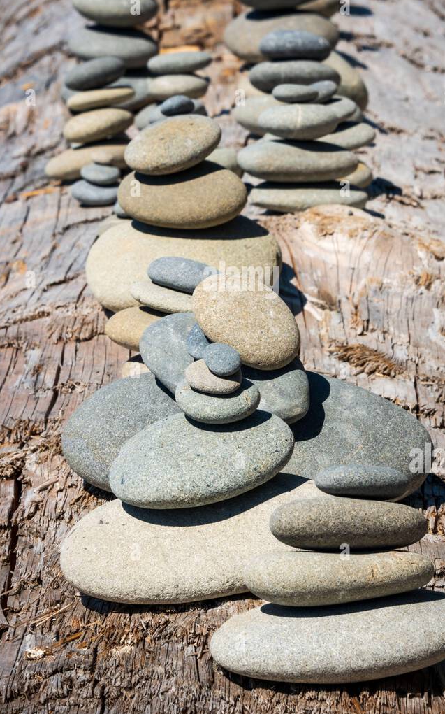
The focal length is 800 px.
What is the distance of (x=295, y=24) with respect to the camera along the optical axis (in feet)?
13.7

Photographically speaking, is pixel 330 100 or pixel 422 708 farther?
pixel 330 100

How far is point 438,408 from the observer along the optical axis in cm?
250

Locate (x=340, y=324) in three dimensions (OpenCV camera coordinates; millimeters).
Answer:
(410, -112, 2773)

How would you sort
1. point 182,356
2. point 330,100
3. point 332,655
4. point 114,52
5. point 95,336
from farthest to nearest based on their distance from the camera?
point 114,52 > point 330,100 > point 95,336 > point 182,356 > point 332,655

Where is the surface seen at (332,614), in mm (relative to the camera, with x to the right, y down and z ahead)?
(244, 566, 1797)

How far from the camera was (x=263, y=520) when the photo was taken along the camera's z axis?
6.59ft

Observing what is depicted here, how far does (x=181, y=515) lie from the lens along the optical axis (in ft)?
6.69

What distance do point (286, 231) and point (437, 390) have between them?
922 mm

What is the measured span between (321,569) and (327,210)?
68.7 inches

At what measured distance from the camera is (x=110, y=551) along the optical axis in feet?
6.43

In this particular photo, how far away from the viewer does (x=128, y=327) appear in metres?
2.55

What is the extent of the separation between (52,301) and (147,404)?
2.86 feet

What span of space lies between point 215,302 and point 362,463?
23.1 inches

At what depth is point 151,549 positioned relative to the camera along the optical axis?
1970 mm

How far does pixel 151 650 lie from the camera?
6.10ft

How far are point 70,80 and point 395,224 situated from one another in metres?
1.74

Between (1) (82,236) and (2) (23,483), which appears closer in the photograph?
(2) (23,483)

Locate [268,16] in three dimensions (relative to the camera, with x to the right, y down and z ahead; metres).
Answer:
(0.25, -1.87, 4.30)

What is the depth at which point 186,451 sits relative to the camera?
1.97 m

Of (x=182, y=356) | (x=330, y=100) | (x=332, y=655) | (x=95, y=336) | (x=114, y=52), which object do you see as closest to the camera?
(x=332, y=655)

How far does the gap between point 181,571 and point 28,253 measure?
6.13 feet

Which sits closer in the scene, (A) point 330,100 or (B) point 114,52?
(A) point 330,100
